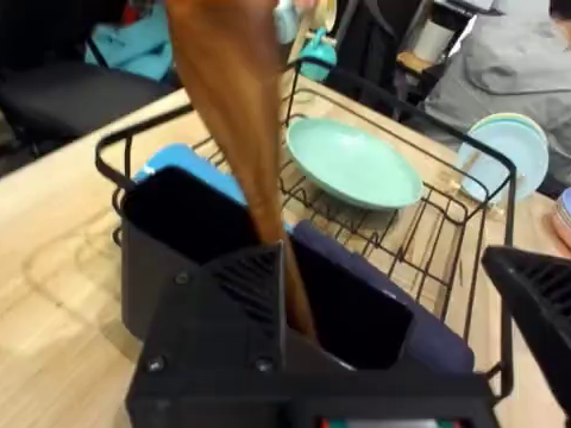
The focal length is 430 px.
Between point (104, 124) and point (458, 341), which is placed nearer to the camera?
point (458, 341)

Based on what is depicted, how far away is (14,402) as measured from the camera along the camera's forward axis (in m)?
0.244

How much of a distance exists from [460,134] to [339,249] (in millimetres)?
338

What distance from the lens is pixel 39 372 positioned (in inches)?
10.24

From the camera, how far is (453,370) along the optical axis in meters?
0.273

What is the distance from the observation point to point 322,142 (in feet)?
1.834

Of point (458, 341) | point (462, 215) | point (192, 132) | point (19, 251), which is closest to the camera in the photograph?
point (458, 341)

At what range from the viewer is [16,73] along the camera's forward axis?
125.9 cm

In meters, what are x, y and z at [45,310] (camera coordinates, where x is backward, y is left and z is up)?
(-0.291, 0.161, -0.065)

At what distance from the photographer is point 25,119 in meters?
1.166

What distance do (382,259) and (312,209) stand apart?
9.2 centimetres

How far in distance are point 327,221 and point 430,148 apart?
1.052ft

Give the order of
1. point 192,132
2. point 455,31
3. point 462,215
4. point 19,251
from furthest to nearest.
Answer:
1. point 455,31
2. point 462,215
3. point 192,132
4. point 19,251

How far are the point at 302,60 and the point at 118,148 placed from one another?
0.258 metres

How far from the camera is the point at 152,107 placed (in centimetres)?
53.9

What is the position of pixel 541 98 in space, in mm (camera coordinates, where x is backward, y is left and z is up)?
(-999, -592, 268)

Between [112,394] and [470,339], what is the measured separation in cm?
31.4

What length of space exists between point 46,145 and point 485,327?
1.246 m

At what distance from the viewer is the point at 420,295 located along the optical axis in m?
0.425

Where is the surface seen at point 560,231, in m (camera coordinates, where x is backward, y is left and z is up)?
(-0.610, -0.390, -0.024)

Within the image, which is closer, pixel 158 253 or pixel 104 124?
pixel 158 253

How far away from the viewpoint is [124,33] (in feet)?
6.161

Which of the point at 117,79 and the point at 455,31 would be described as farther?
the point at 455,31
